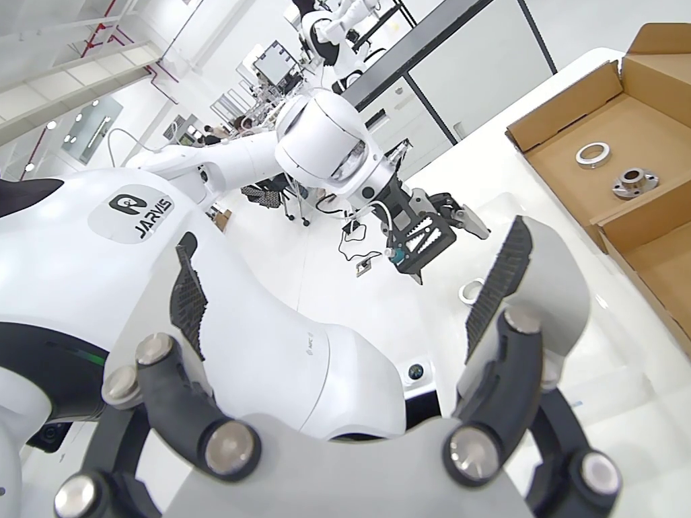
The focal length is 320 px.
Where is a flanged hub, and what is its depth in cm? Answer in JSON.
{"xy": [634, 183], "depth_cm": 43.0}
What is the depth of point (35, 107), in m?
3.74
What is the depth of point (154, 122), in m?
5.56
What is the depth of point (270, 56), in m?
3.92
